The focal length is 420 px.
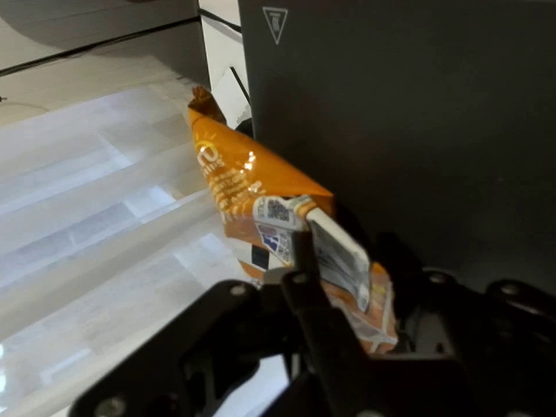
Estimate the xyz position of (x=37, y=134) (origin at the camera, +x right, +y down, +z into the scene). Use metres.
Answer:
(-0.851, -0.263, 1.485)

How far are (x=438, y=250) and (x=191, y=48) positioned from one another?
2.50 m

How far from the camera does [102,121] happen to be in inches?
64.34

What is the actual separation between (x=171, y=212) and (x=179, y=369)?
1022mm

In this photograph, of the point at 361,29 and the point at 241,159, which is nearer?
the point at 361,29

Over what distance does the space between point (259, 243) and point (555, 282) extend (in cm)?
11.3

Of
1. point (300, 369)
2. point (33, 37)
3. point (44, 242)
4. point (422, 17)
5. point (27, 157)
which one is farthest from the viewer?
point (33, 37)

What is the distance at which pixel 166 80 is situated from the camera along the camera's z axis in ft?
7.71

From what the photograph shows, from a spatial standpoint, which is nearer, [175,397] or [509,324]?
[175,397]

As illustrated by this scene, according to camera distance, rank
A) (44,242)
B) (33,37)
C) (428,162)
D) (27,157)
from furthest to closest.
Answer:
(33,37)
(27,157)
(44,242)
(428,162)

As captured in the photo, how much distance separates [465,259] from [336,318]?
86 millimetres

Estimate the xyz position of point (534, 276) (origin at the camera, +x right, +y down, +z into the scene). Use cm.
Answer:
(8.6, 2.3, 14.5)

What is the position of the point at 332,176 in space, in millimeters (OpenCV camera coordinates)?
(25, -15, 201)

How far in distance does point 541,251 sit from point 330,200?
7.4 centimetres

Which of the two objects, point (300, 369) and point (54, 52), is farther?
point (54, 52)

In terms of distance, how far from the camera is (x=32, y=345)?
756mm

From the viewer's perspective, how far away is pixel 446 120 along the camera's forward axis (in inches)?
5.60

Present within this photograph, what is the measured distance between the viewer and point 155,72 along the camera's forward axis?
231.4 cm

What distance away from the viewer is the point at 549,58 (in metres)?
0.11

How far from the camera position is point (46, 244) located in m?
0.97

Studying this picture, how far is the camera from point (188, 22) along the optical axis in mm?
2358

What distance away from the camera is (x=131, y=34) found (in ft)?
7.10

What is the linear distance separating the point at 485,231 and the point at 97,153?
1.42m
